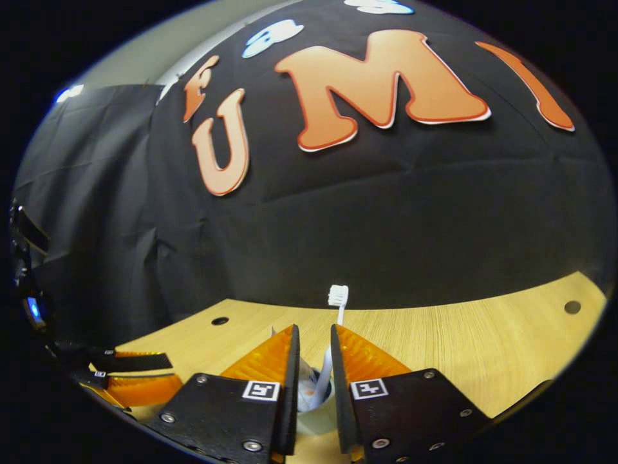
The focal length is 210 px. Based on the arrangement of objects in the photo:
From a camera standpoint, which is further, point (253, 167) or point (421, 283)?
point (253, 167)

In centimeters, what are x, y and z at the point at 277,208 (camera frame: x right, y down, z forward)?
(-6.8, -5.7, 43.4)

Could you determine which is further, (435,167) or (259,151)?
(259,151)

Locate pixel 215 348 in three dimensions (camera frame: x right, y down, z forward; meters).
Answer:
(-0.193, 0.270, 0.326)

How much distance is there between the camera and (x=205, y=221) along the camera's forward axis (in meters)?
0.585

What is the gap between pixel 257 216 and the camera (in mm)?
470

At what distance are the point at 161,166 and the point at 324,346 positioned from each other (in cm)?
86.1

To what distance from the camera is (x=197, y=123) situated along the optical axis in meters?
0.511

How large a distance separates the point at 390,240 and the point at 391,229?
0.074 ft

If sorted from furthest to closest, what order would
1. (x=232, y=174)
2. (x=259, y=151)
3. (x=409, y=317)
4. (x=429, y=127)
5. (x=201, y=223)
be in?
(x=201, y=223) → (x=232, y=174) → (x=259, y=151) → (x=409, y=317) → (x=429, y=127)

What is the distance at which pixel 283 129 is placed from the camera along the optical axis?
14.62 inches

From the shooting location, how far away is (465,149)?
22.3 cm

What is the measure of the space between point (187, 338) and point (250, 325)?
17.1 cm

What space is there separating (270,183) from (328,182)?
0.136 m

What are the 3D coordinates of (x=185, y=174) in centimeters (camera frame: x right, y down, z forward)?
(-42.4, -22.5, 58.8)

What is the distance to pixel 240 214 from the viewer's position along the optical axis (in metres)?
0.494

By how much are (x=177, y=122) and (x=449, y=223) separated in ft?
2.989

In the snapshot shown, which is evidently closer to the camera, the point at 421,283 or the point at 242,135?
the point at 421,283

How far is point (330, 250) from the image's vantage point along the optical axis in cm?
39.9

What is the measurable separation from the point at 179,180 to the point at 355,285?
0.673 m

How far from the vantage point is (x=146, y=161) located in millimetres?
631

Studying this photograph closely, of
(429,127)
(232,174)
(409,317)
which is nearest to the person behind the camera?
(429,127)

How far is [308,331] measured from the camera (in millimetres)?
365
